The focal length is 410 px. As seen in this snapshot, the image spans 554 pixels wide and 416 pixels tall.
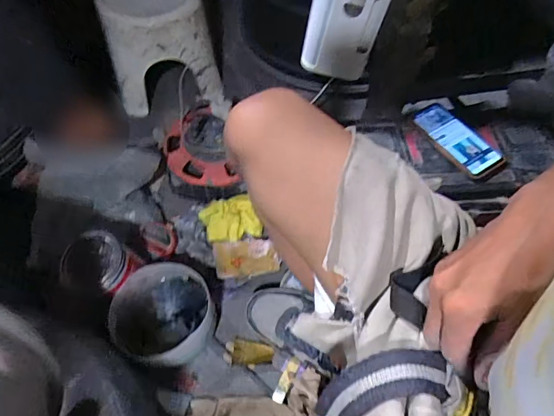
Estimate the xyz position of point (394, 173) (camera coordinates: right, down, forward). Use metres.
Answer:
(0.115, -0.034, 0.406)

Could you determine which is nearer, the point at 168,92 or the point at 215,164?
the point at 215,164

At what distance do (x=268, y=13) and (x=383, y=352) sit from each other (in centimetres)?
78.6

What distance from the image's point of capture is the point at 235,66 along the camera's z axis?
105.5 cm

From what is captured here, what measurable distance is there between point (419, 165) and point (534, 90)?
0.294m

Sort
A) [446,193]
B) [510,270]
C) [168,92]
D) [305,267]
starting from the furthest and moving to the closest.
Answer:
1. [168,92]
2. [446,193]
3. [305,267]
4. [510,270]

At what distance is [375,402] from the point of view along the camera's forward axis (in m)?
0.328

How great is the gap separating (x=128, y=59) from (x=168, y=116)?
0.152 metres

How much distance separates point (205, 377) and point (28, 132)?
530 mm

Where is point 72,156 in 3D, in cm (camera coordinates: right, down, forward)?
(-38.7, -9.8, 78.3)

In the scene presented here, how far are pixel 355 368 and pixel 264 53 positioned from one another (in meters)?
0.841

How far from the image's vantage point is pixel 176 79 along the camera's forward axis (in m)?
0.910

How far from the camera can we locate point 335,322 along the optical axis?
0.458 m

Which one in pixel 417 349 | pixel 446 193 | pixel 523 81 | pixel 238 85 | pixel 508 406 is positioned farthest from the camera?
pixel 238 85

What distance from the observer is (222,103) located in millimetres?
830

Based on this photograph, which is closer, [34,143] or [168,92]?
[34,143]

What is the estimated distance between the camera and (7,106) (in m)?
0.702

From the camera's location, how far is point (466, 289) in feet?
0.982

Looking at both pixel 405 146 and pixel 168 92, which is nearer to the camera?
pixel 405 146

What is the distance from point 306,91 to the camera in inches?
40.91

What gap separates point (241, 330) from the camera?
2.402 ft

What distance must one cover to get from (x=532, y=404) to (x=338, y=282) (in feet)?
0.782

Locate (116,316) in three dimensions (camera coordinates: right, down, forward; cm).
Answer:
(-25.5, 17.2, 66.0)
